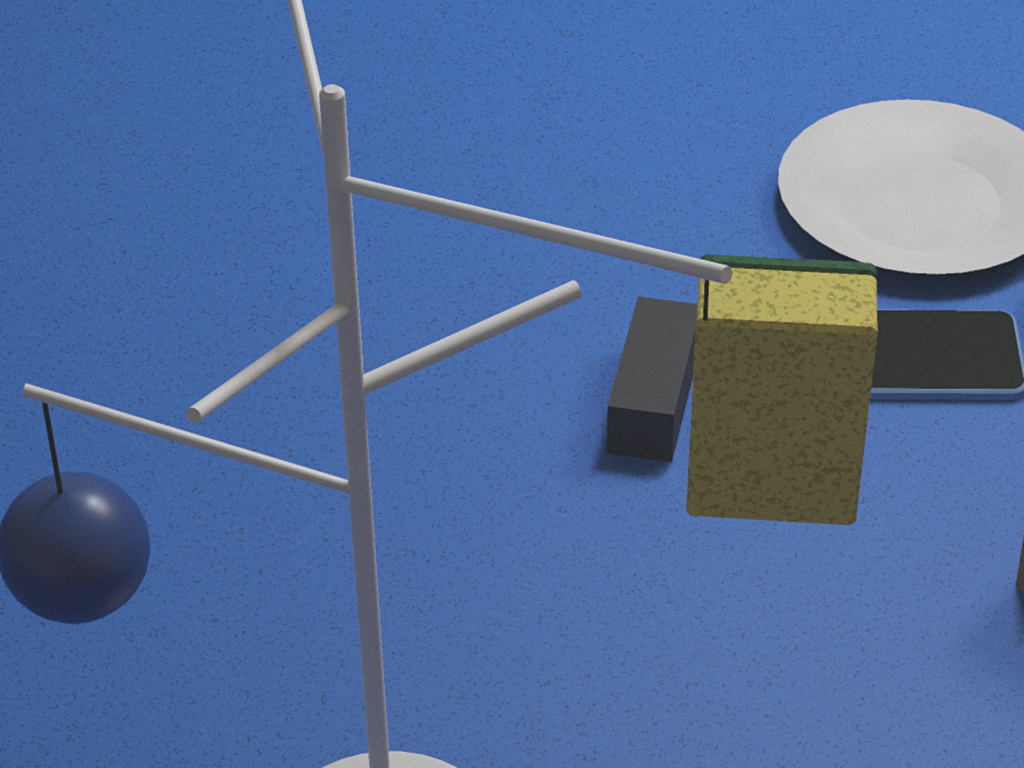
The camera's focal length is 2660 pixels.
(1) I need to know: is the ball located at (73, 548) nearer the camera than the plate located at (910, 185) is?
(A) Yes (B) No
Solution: (A) Yes
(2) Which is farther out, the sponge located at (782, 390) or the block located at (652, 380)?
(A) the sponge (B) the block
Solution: (B) the block
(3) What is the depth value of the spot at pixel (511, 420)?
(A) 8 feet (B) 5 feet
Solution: (B) 5 feet
